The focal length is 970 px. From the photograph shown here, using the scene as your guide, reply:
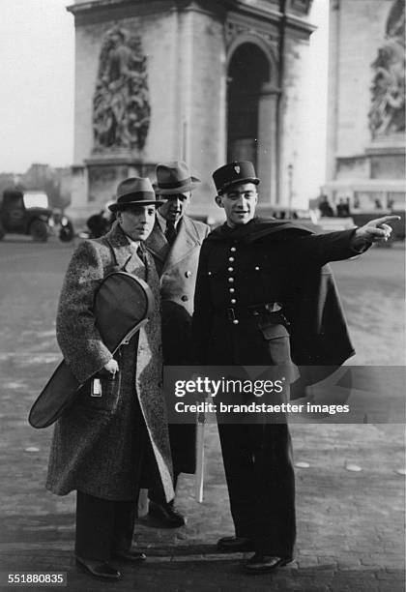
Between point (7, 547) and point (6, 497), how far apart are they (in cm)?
71

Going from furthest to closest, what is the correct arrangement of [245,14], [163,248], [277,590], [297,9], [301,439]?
[245,14]
[297,9]
[301,439]
[163,248]
[277,590]

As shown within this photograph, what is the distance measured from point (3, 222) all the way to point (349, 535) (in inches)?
994

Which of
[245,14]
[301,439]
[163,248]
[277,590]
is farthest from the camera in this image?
[245,14]

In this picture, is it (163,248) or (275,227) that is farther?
(163,248)

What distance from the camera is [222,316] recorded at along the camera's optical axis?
14.2 ft

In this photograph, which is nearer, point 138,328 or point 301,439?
point 138,328

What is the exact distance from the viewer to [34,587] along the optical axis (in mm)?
3887

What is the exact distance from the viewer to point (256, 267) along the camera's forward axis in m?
4.23

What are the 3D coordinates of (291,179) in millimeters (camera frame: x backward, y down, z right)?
(-25766, -3078, 2338)

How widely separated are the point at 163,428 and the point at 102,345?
0.53 m

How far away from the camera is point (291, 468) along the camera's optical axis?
4.23m

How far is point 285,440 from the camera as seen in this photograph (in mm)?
4238

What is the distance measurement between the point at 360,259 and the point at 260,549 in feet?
58.6

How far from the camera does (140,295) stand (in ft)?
12.9

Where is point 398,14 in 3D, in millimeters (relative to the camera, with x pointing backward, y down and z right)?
(-25516, -7349, 5123)

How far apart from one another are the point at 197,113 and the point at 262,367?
22.2m

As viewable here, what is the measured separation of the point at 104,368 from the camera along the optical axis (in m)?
3.97

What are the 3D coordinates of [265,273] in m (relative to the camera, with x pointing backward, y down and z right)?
(-4.22, -0.10, 0.27)

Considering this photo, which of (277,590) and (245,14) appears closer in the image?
(277,590)

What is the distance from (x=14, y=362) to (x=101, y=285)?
16.7 feet

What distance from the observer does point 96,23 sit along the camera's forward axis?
24.9 m

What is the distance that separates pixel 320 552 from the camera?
4.39 m
